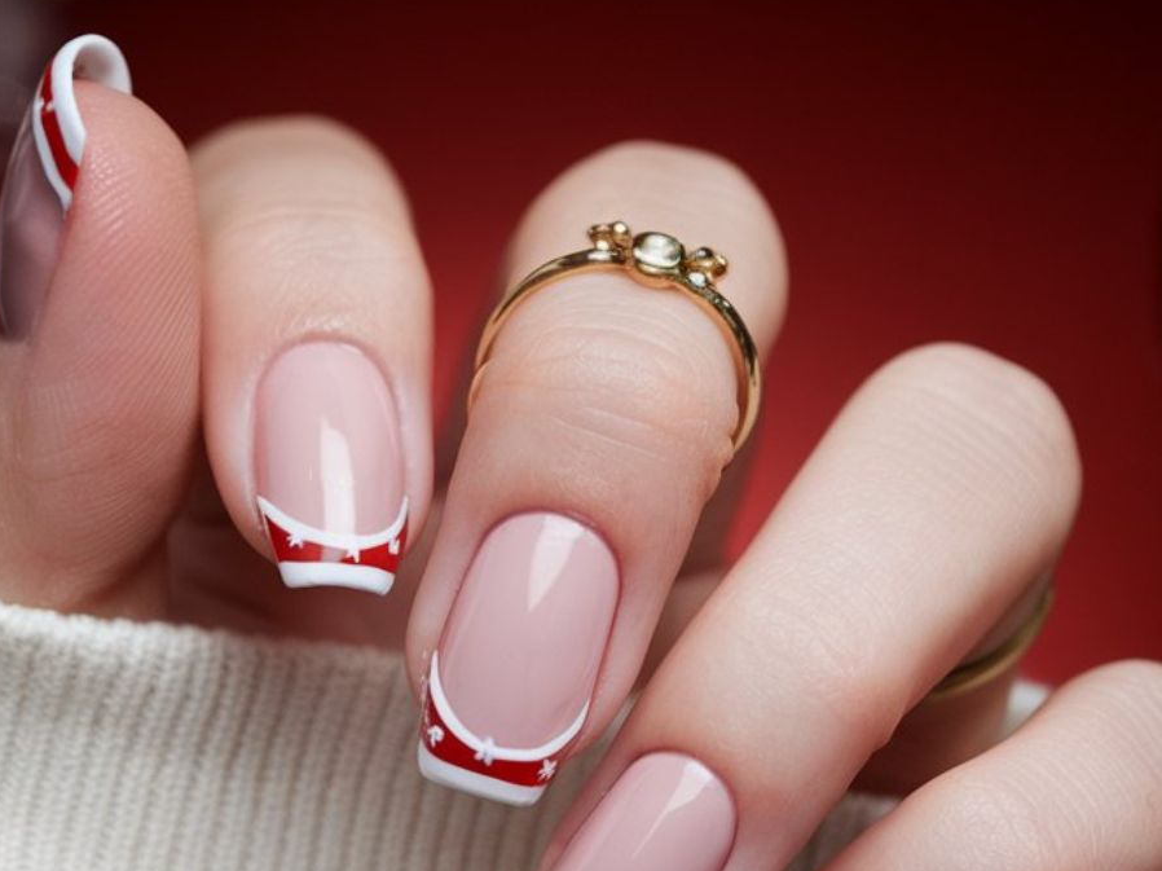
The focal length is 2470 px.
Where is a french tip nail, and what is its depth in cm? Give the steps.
Position in the image: (45, 180)
Opposite edges: (4, 338), (87, 35)
Span in pixels = √((87 − 4)² + (338 − 35)²) = 314 px
Physical span ≈ 2.0 cm
Depth = focal length × physical span ÷ span in pixels = 2470 × 2.0 ÷ 314 = 15.7 cm
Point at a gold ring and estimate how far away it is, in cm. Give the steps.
Position in the image: (650, 272)
Opposite edges: (533, 269), (748, 329)
Span in pixels = √((748 − 533)² + (329 − 269)²) = 223 px
Physical span ≈ 1.4 cm
Depth = focal length × physical span ÷ span in pixels = 2470 × 1.4 ÷ 223 = 15.5 cm
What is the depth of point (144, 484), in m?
0.160
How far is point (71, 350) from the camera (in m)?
0.155
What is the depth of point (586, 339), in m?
0.155
